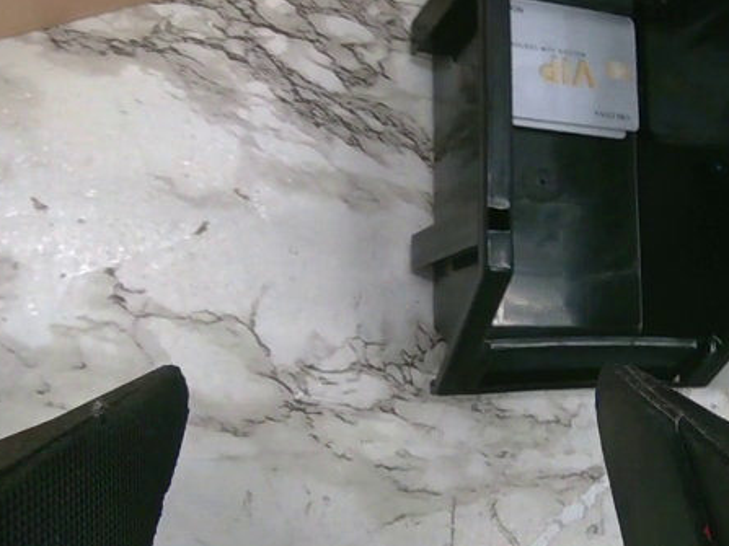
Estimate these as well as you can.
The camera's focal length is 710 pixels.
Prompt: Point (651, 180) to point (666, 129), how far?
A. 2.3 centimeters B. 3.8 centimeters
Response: A

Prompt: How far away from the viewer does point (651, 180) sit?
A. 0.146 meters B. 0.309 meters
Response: B

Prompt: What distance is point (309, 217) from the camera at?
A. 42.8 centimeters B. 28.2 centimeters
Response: B

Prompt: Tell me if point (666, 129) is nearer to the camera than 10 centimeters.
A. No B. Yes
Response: A

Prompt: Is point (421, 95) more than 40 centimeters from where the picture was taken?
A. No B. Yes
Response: A

